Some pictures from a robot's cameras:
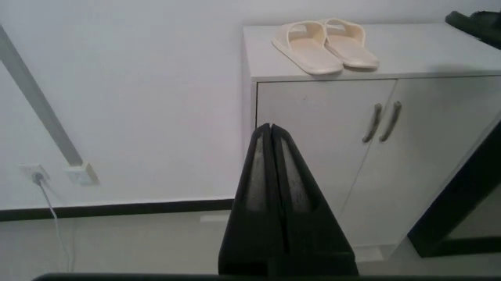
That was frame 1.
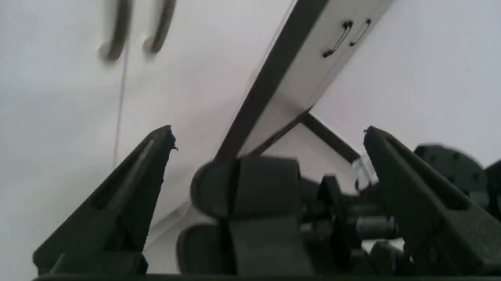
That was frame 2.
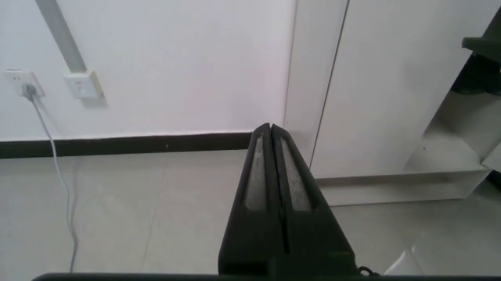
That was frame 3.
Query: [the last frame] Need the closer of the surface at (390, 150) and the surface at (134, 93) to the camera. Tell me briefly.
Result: The surface at (390, 150), I think.
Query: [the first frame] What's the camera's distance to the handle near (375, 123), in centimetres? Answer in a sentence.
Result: It's roughly 41.6 centimetres from the lens.
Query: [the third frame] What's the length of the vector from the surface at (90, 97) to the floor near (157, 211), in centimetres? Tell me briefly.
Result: 31.2 centimetres or so.
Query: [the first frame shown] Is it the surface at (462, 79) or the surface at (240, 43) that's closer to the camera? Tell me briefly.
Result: the surface at (462, 79)
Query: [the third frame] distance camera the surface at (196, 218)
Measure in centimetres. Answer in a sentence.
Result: It's roughly 59.2 centimetres from the lens.
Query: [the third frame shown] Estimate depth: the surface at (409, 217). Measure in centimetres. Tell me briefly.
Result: Roughly 61.1 centimetres from the viewpoint.
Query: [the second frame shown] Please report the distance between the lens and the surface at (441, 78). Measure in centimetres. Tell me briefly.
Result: About 102.3 centimetres.
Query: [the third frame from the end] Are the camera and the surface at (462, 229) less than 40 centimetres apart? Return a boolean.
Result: False
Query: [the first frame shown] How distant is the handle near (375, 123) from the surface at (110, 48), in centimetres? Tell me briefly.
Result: About 53.7 centimetres, straight-line.
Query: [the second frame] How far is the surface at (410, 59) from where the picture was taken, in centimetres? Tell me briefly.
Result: Close to 106.0 centimetres.
